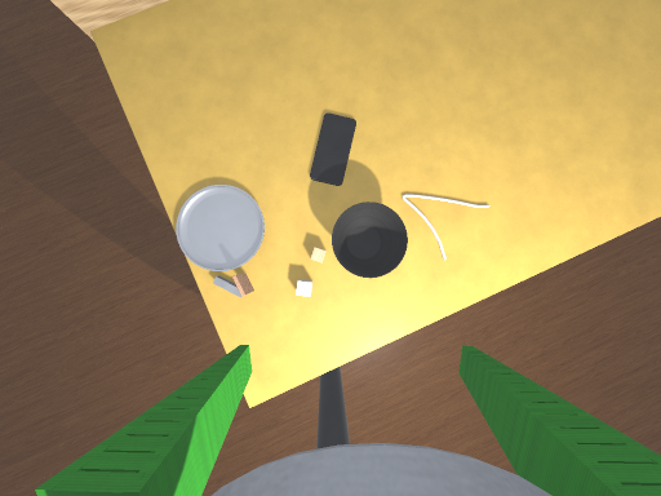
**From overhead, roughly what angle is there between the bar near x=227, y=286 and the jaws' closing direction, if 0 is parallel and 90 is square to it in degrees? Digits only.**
28

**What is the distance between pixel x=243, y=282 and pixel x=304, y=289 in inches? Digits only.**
5

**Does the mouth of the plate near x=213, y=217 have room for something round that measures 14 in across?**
nope

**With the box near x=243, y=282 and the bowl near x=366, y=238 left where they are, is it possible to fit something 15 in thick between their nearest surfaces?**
nope

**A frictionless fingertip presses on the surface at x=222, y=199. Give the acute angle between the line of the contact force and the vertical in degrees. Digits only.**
1

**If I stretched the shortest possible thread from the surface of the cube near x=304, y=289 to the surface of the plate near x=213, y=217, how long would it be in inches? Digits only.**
4

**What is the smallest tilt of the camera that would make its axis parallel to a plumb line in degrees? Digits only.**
3

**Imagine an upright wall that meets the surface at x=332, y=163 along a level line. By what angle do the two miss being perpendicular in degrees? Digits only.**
0

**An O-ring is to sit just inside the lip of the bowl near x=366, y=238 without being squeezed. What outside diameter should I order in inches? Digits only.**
5

